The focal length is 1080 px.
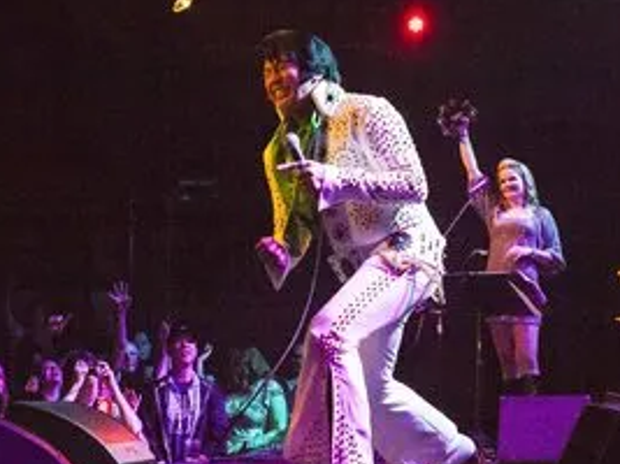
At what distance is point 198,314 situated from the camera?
45.6ft

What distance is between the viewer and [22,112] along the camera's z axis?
36.2 ft

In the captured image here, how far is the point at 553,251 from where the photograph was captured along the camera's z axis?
8.61 meters

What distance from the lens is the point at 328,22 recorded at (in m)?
12.3

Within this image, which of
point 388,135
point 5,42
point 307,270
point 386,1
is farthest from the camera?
point 307,270

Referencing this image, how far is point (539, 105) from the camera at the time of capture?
41.8 feet

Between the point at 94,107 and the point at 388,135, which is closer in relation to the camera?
the point at 388,135

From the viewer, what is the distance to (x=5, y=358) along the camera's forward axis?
1214 centimetres

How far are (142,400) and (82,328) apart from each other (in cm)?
306

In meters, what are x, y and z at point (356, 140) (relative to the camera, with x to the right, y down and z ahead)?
(0.20, -0.40, 4.63)

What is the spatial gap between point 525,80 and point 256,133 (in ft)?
11.4

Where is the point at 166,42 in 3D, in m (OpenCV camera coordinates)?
(-1.58, -2.09, 11.89)

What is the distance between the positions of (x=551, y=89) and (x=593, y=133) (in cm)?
71

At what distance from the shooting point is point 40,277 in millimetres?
13204

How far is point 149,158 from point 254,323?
254 cm

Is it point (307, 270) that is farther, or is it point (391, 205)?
point (307, 270)

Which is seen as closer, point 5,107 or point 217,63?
point 5,107

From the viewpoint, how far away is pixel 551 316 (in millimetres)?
12385

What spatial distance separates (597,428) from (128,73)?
28.4 feet

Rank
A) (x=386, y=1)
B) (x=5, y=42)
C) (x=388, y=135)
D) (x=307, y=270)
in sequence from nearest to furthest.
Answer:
(x=388, y=135), (x=5, y=42), (x=386, y=1), (x=307, y=270)

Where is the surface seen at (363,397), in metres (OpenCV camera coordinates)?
(0.22, 0.68, 4.44)

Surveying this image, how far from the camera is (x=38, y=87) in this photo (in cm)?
1085

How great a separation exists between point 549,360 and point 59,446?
7555 mm
